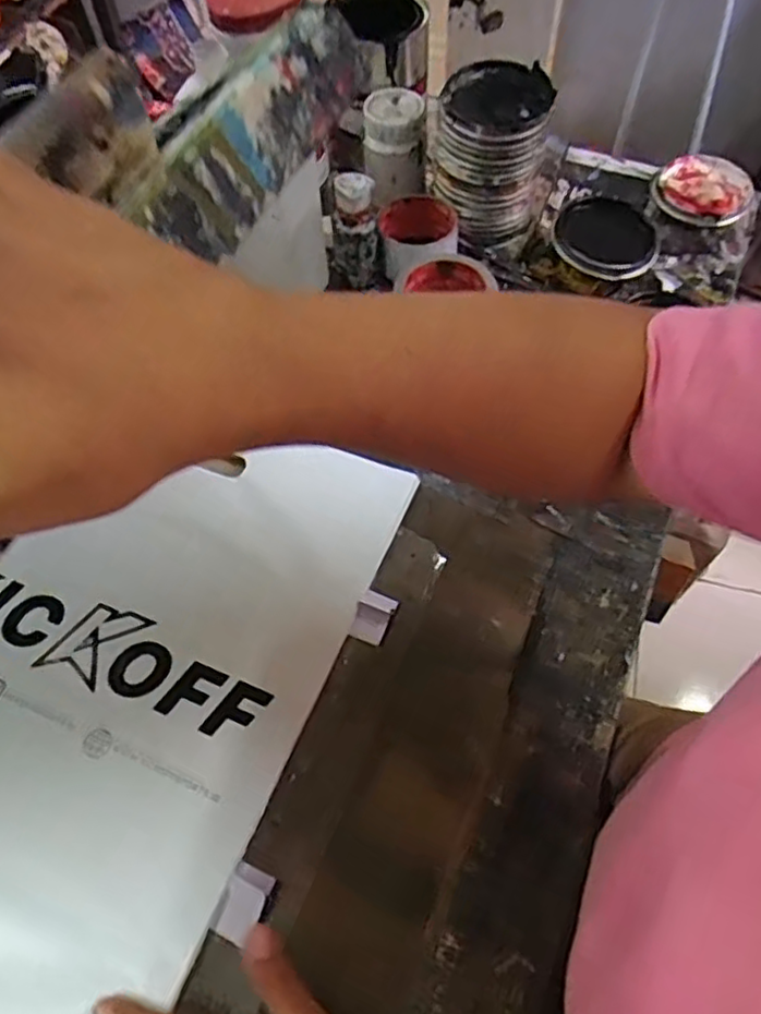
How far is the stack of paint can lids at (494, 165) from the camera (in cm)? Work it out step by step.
Endpoints: (511, 60), (472, 246)
True span ≈ 18.5 cm
Span in pixels = √((511 − 472)² + (246 − 60)²) = 190 px
Focal length ≈ 700 px
Distance from the camera = focal length × true span ÷ span in pixels = 700 × 18.5 ÷ 190 = 68.2 cm
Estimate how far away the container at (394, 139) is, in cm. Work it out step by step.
Endpoints: (383, 87), (383, 207)
True span ≈ 12.3 cm
Span in pixels = 207 − 87 = 120 px
Distance from the camera = focal length × true span ÷ span in pixels = 700 × 12.3 ÷ 120 = 71.8 cm
